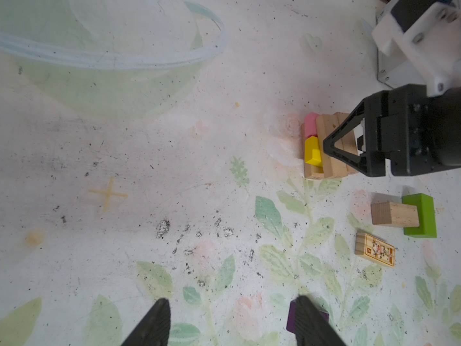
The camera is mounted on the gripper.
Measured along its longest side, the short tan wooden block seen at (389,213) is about 67 millimetres.
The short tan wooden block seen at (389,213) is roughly 32 millimetres across.
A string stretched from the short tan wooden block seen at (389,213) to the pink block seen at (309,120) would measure 167 millimetres.
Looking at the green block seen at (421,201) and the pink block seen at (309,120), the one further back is the green block.
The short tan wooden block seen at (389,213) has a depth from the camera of 306 millimetres.
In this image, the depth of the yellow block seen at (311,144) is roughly 278 millimetres.
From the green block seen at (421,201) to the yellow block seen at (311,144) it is 212 millimetres.
